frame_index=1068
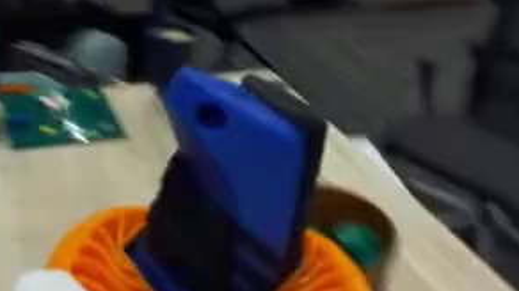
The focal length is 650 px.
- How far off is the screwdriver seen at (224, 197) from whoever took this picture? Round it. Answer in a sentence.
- That's 16 cm.
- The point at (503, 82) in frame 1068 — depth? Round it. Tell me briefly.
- Maybe 210 cm.
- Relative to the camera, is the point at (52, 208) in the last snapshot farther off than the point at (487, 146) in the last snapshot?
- no
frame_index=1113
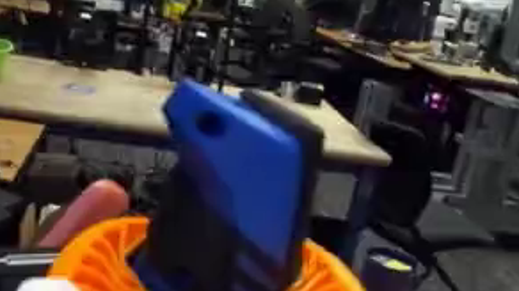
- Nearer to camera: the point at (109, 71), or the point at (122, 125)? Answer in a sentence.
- The point at (122, 125) is the nearer one.
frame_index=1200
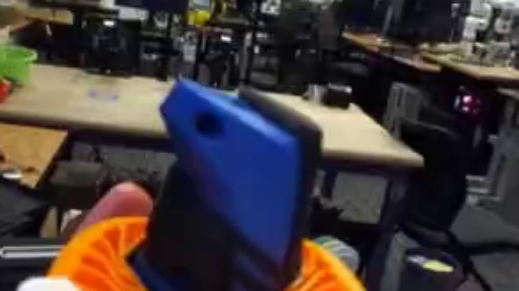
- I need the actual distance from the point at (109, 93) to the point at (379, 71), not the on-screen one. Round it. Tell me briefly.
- Looks like 217 cm.
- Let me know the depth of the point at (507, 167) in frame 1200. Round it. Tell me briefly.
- Roughly 365 cm from the viewpoint.
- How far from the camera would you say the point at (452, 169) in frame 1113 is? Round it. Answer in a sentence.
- That's 400 cm.
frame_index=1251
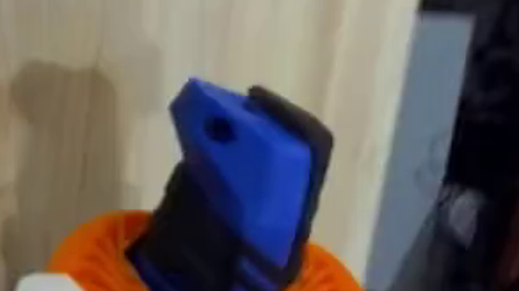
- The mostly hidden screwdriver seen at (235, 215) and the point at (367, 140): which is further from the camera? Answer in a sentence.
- That would be the point at (367, 140).
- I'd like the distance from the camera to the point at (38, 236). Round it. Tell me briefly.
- About 23 cm.
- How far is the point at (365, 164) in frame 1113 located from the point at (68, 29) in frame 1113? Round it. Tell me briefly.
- Somewhere around 182 cm.
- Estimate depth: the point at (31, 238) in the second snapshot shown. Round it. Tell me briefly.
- 109 cm.
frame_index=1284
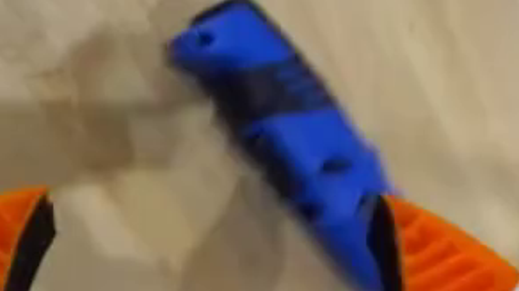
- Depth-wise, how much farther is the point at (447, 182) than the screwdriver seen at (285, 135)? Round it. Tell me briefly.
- Looks like 10 cm.
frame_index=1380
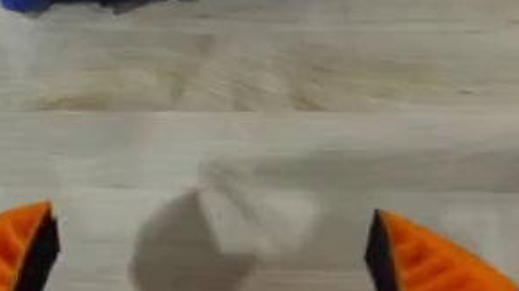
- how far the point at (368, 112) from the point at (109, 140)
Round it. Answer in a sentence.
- My estimate is 15 cm.
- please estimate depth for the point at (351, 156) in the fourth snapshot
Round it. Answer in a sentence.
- It's 41 cm away.
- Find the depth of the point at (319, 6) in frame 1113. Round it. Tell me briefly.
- 510 cm.
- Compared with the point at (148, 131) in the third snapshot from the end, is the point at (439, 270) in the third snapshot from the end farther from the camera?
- yes
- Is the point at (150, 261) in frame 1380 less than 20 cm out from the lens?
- no
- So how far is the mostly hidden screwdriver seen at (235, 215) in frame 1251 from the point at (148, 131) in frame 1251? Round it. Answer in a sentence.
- It's about 12 cm.
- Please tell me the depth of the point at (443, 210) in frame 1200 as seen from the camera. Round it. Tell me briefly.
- 229 cm.
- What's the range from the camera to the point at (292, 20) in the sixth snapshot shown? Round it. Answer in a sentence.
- It's 39 cm away.
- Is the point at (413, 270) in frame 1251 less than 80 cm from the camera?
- no
